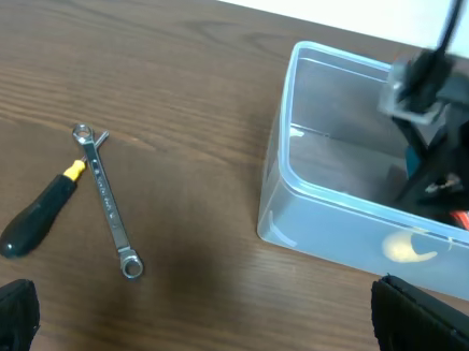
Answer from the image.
Q1. Which direction, left or right, aligns the end effector with the box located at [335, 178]?
A1. Right

Q2. left or right of the gripper, the screwdriver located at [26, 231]?
A2. Left

Q3. Looking down the gripper's axis, how far ahead of the tips is the box?
A3. Around 25.7 cm

Q4. What's the remaining forward stroke to the screwdriver?
A4. Around 14.1 cm

Q5. Are my fingertips within 10 cm of the wrench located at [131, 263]? Yes or no?
A5. No

